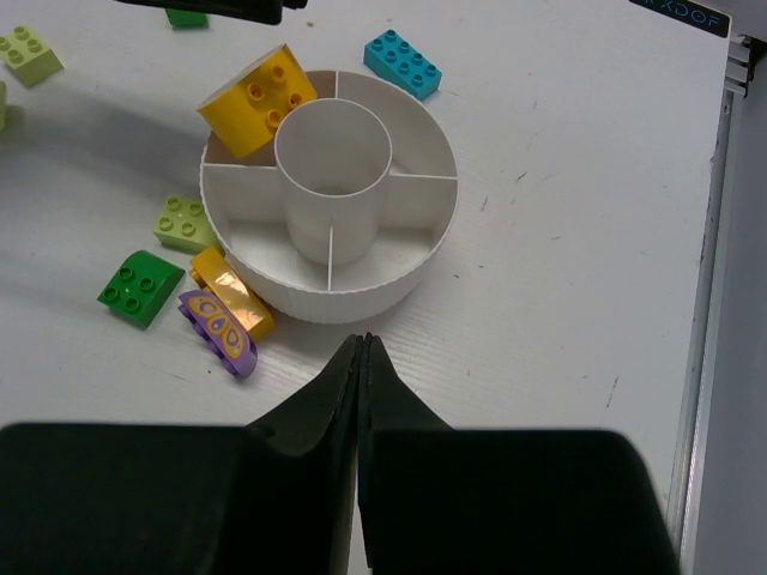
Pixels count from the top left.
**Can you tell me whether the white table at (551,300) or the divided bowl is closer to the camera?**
divided bowl

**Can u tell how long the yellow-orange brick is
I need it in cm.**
5.8

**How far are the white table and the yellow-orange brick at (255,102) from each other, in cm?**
25.3

